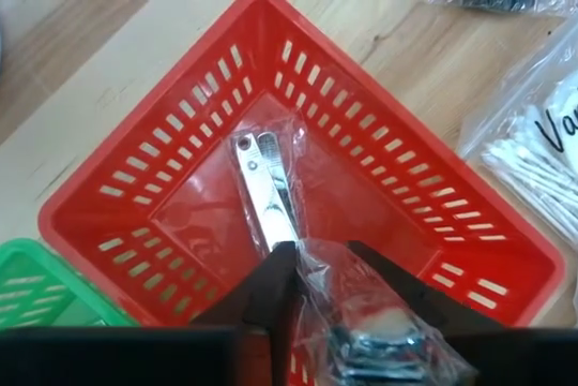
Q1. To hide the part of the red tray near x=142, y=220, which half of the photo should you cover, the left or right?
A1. left

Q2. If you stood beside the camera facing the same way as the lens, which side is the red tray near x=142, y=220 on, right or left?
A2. left

